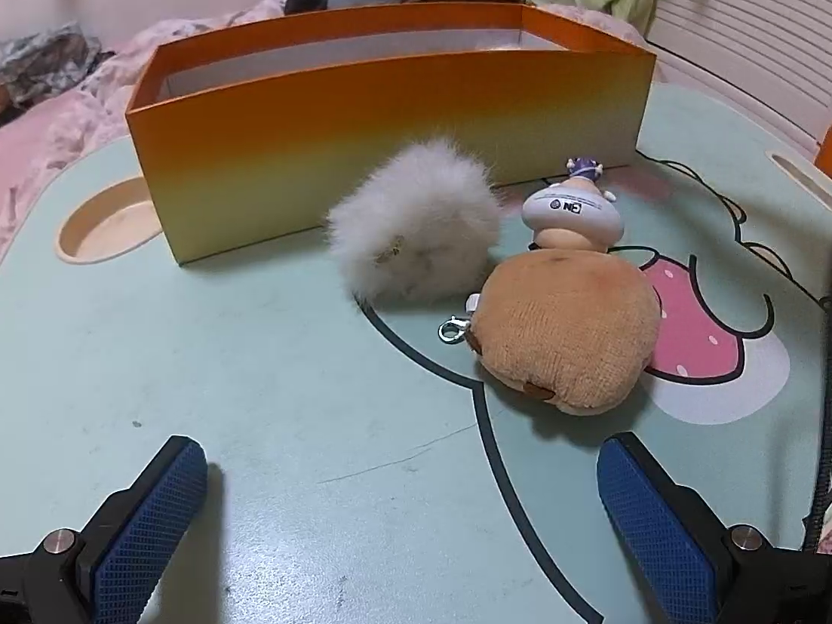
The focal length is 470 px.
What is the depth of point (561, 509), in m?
0.100
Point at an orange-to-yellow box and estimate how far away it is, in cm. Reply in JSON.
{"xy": [258, 125], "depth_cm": 14.0}
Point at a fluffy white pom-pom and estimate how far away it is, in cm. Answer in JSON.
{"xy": [417, 234], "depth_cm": 13.1}
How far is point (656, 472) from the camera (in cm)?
8.2
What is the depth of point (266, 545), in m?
0.095
